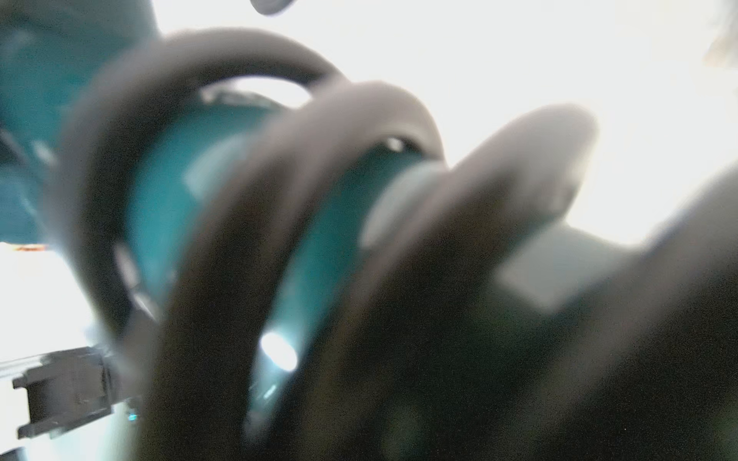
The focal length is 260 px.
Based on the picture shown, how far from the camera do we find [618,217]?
0.650ft

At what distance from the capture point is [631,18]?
201 millimetres

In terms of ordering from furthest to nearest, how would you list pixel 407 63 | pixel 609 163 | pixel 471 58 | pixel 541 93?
pixel 407 63 > pixel 471 58 > pixel 541 93 > pixel 609 163

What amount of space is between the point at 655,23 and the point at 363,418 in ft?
1.062

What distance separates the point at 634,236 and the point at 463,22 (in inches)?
9.05

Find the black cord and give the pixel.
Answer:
(239, 191)

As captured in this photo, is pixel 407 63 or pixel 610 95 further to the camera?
pixel 407 63

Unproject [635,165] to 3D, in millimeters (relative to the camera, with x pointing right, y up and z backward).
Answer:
(210, 56, -195)

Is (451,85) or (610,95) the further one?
(451,85)

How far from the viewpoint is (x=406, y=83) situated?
0.274 m

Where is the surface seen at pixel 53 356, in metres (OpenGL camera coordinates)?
(-0.364, -0.124, -0.307)

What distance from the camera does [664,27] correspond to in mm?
193

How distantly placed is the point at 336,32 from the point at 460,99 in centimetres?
17.9

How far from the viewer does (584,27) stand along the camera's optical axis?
0.213m

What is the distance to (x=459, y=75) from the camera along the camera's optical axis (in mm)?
252

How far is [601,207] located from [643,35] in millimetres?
124

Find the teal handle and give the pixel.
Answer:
(328, 223)

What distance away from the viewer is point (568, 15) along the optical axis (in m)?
0.217

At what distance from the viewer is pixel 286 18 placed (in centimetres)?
35.2
